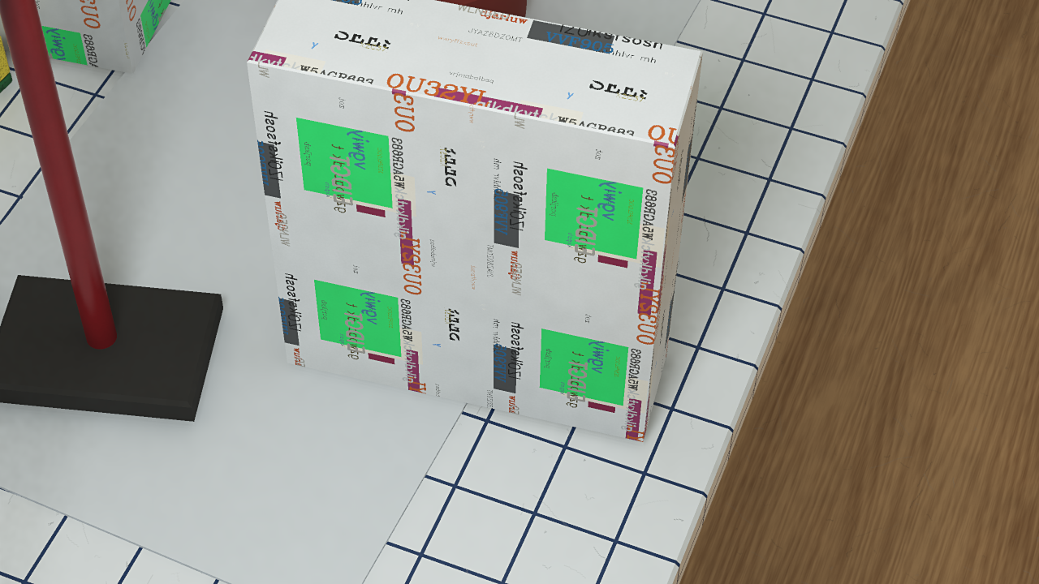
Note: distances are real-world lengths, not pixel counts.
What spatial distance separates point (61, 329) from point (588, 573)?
0.271 m

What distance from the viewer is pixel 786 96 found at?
41.05 inches

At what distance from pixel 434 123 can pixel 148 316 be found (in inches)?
8.77

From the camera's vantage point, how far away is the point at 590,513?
2.890 feet

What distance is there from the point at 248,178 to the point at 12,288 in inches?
5.11

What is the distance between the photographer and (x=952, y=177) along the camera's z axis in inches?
77.18

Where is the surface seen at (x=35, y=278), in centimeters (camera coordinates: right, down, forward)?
(-23.0, -0.6, 93.9)

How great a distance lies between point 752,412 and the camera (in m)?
1.781

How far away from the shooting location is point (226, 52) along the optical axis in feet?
3.464

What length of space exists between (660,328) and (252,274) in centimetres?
21.7

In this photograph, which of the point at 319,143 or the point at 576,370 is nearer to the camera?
the point at 319,143

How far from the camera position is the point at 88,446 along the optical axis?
0.898m

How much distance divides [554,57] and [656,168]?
0.201ft

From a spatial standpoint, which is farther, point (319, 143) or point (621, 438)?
point (621, 438)

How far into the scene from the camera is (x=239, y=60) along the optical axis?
1052 millimetres

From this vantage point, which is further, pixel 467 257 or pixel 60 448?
pixel 60 448

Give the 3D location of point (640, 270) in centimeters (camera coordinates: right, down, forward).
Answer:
(4.9, -0.9, 80.8)

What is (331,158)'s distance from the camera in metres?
0.804

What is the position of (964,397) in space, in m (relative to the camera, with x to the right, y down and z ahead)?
(0.404, 0.095, 1.794)

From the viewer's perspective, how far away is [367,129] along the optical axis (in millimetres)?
784

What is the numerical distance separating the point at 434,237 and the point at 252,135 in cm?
22.5
